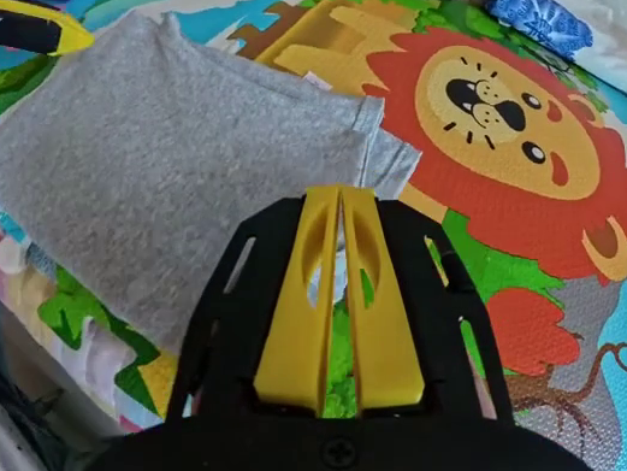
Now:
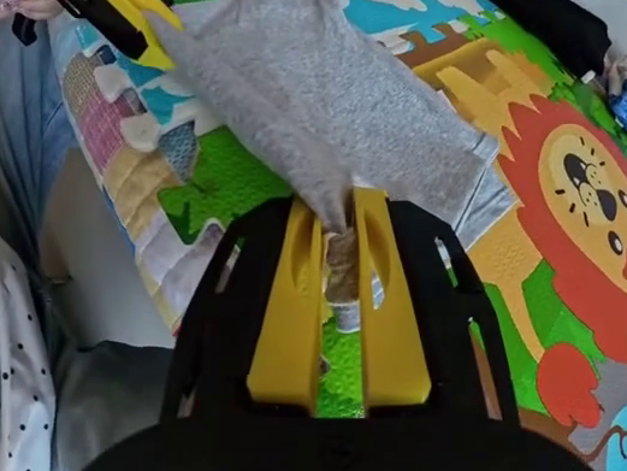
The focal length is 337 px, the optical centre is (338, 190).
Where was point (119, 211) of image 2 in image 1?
[31, 330]
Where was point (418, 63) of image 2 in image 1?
[255, 56]
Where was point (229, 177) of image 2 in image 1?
[86, 273]
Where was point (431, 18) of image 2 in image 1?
[262, 3]
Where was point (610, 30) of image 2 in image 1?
out of view
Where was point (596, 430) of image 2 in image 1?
[580, 362]
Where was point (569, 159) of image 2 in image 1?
[453, 86]
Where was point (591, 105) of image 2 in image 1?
[467, 18]
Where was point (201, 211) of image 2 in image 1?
[76, 314]
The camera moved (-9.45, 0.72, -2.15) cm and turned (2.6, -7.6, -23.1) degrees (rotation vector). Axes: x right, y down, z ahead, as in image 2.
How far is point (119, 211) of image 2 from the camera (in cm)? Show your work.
In image 1: (31, 330)
Lens distortion: too large to triangulate
Depth ≈ 30.3 cm
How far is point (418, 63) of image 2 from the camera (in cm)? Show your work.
In image 1: (255, 56)
Lens distortion: too large to triangulate
Depth ≈ 43.2 cm
